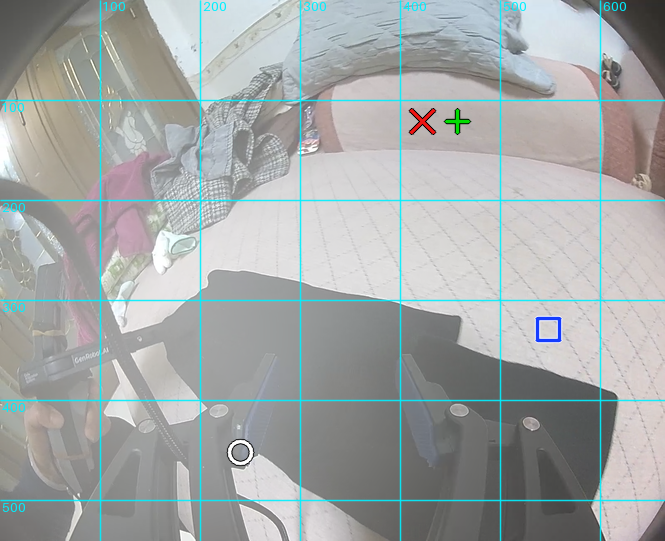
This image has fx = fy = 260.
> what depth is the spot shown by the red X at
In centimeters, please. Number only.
42.9
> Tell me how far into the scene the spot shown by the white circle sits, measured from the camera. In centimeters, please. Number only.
6.1
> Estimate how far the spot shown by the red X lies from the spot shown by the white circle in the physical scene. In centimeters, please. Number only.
59.3
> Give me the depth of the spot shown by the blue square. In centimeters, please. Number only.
15.5
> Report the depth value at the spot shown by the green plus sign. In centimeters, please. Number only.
38.2
